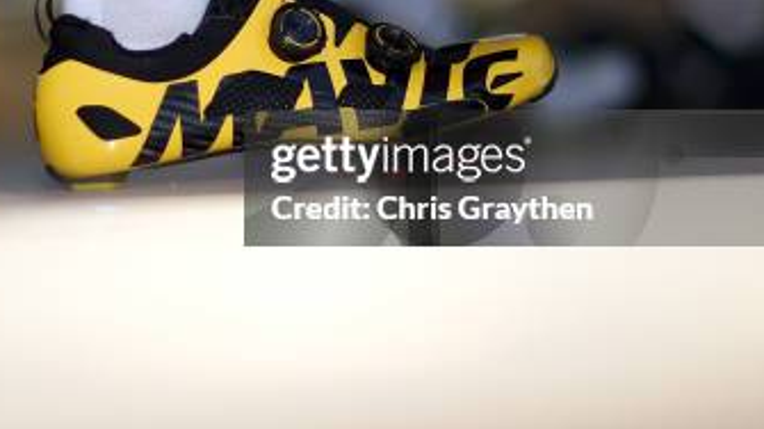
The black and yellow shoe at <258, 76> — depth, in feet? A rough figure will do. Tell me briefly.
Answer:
Somewhere near 4 feet.
